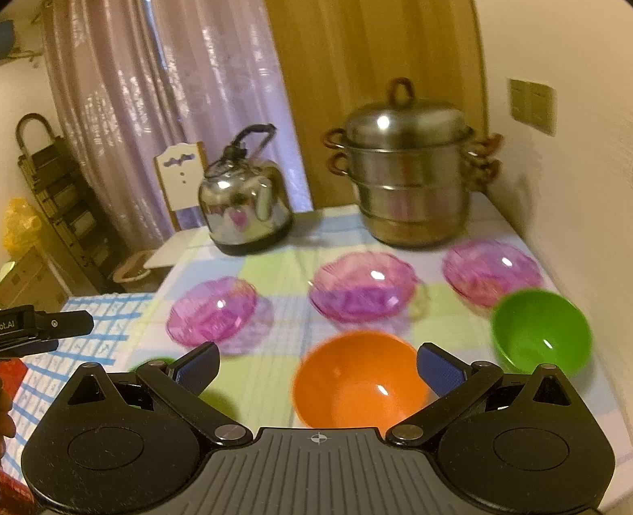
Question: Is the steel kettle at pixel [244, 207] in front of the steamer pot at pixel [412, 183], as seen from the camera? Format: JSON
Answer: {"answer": false}

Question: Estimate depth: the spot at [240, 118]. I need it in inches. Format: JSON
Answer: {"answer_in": 59.7}

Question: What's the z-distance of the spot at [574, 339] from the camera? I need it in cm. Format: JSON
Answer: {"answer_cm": 27.9}

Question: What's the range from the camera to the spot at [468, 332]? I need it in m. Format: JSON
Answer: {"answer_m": 0.408}

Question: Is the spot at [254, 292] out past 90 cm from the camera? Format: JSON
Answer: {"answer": false}

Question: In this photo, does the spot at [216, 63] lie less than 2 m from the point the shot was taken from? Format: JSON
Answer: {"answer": true}

